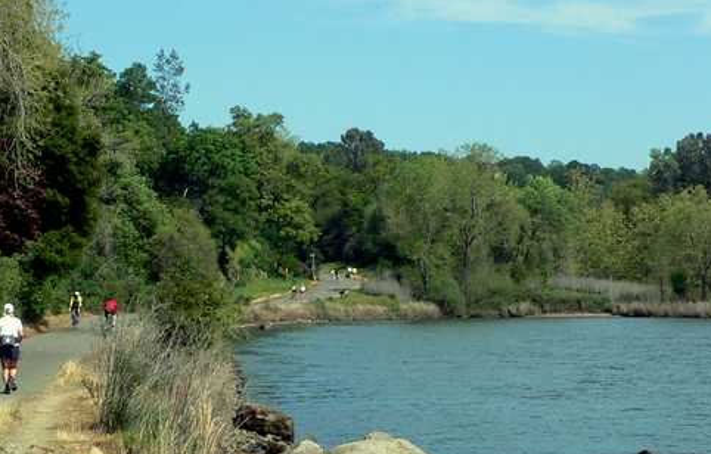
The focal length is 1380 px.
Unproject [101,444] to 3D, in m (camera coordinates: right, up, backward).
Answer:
(-3.66, -3.12, -19.66)

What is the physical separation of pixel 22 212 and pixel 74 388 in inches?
282

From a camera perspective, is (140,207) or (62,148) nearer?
(62,148)

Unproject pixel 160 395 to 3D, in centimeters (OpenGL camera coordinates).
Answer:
(-302, -261, -2121)

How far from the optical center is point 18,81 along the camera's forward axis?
30.8 metres

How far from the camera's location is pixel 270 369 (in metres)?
53.6

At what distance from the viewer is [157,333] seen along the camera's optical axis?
24.4 m

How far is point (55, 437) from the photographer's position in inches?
768

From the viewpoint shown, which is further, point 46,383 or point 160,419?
point 46,383

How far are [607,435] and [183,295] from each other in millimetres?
11607

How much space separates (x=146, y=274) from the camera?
238 feet

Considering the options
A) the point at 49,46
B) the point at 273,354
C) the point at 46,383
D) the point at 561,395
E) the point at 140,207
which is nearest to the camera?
the point at 46,383

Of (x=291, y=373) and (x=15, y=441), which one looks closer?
(x=15, y=441)

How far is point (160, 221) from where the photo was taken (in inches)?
3063

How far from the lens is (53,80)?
34963 millimetres

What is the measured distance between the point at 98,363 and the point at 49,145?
12.4 meters

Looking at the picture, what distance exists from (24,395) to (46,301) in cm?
2643

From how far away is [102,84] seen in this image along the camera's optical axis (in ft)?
207

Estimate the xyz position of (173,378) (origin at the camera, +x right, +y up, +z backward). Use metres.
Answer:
(-2.92, -2.42, -22.00)

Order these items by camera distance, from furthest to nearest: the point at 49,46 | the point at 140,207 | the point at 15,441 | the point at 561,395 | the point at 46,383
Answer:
the point at 140,207 > the point at 561,395 > the point at 49,46 > the point at 46,383 > the point at 15,441

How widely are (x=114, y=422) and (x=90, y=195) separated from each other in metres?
16.2

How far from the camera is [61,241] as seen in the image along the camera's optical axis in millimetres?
40043

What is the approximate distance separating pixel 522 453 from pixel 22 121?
13706 millimetres
